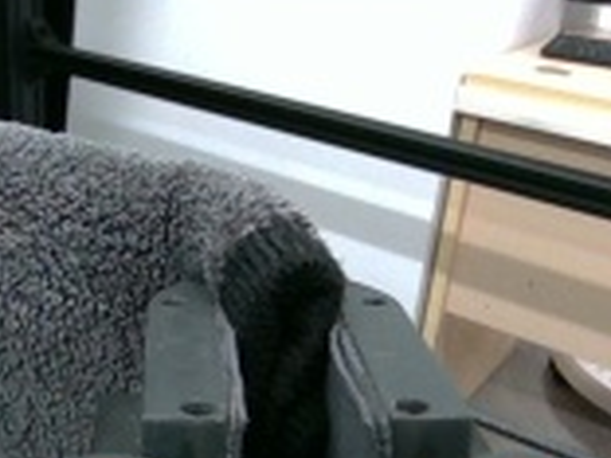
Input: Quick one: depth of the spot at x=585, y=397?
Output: 182 centimeters
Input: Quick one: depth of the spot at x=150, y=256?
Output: 10 centimeters
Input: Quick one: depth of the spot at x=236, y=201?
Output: 10 centimeters
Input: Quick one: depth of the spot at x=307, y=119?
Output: 119 centimeters
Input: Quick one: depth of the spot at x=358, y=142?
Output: 115 centimeters
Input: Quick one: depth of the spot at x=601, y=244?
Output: 137 centimeters
